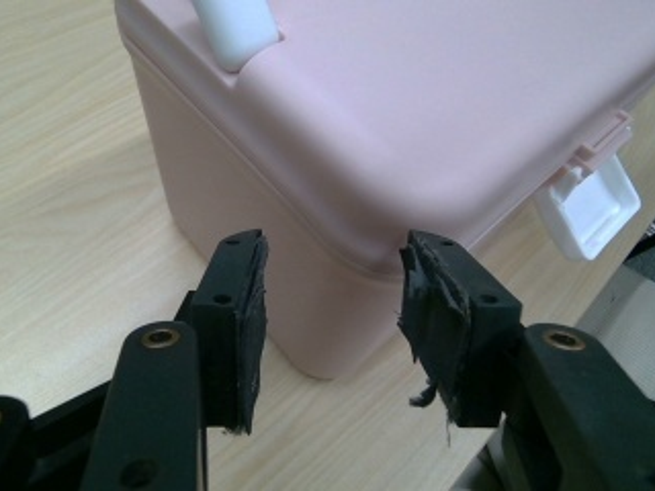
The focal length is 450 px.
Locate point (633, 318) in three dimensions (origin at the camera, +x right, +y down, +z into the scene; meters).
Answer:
(0.245, 0.058, 0.370)

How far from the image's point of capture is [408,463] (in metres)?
0.216

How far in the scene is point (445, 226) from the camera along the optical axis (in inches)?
4.18

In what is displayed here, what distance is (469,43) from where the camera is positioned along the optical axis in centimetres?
14.0

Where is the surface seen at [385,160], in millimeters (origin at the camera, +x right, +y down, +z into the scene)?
(12, -18, 97)

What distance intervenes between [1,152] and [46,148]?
0.027 meters

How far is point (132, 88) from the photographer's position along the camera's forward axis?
318 mm

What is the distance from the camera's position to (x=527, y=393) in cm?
7.2

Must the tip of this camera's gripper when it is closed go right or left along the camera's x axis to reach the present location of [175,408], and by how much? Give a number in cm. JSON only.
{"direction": "left", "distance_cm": 2.2}

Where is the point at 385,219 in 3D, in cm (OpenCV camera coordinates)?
(1.3, -0.6, 10.0)

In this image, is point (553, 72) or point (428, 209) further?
point (553, 72)

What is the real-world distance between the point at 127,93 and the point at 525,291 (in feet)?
0.994

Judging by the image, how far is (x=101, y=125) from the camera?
29.5 cm

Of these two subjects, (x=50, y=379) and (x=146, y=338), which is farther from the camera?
(x=50, y=379)

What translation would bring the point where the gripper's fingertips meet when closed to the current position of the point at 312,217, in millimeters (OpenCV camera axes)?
(-6, -15, 0)

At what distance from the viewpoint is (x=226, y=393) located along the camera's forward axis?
0.076 metres

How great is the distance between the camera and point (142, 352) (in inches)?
2.58

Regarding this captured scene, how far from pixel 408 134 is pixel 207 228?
0.457ft

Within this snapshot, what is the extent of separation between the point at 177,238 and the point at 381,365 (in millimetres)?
137

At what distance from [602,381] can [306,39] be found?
9.5 centimetres

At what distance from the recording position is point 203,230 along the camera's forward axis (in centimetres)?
22.2

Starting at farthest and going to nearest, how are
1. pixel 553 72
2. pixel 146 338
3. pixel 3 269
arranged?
pixel 3 269 > pixel 553 72 > pixel 146 338

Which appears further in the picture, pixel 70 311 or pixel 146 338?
pixel 70 311

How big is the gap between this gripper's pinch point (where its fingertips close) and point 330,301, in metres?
0.047

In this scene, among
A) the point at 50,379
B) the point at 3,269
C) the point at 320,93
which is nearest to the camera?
the point at 320,93

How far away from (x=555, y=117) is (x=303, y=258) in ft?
0.283

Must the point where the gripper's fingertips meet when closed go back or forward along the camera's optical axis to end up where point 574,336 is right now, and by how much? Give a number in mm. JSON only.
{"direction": "back", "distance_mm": 40}
